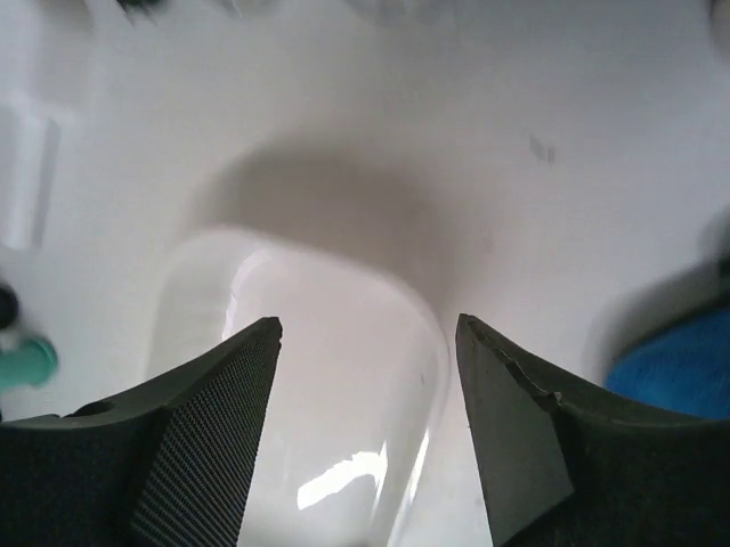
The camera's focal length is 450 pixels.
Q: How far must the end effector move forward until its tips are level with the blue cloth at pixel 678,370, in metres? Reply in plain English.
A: To be level with the blue cloth at pixel 678,370, the gripper must still advance 0.015 m.
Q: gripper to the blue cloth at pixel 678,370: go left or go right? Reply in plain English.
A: To grasp the blue cloth at pixel 678,370, the jaws have to slide right.
